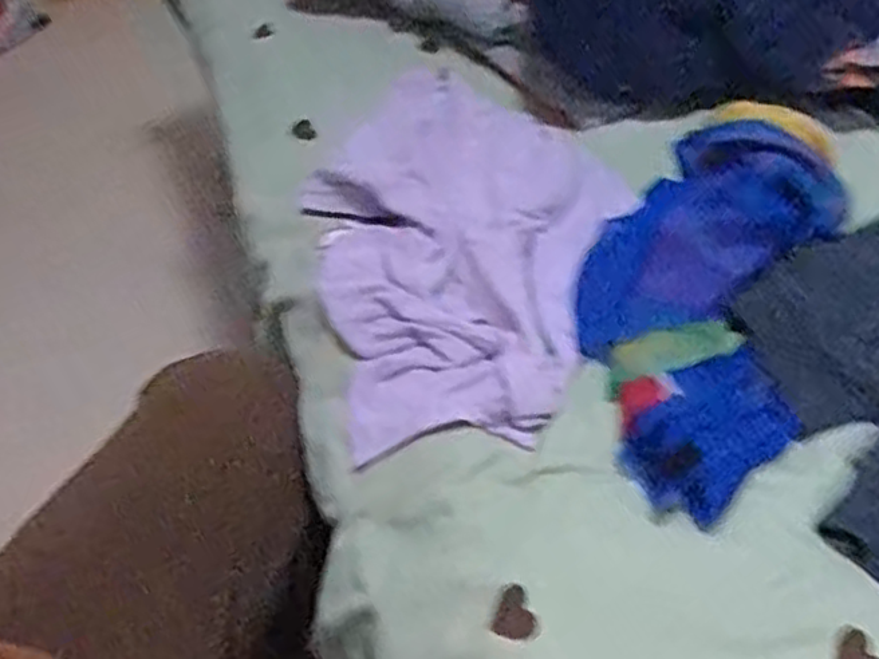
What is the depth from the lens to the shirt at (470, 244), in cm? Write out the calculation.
Edge pixels: (422, 70), (422, 435)
Actual span across the line of sight ~ 24.1 cm
Apparent span = 435 - 70 = 365 px
Focal length ~ 860 px
Distance from the camera = focal length * actual span / apparent span = 860 * 24.1 / 365 = 56.8 cm
